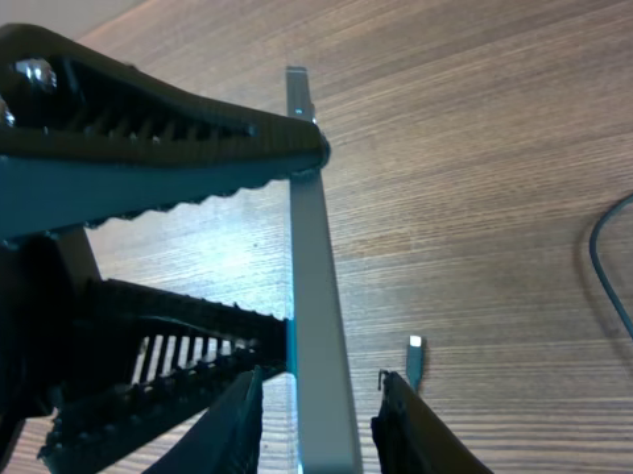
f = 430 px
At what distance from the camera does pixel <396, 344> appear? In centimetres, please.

Pixel <396, 344> sits about 32.6 centimetres away.

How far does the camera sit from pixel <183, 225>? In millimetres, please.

Roughly 447 millimetres from the viewpoint.

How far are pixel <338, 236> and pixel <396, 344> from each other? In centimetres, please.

It's about 10.1 centimetres.

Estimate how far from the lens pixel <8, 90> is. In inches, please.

3.4 inches from the camera.

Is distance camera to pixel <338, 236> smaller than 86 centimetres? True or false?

True.

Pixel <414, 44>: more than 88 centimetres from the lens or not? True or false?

False.

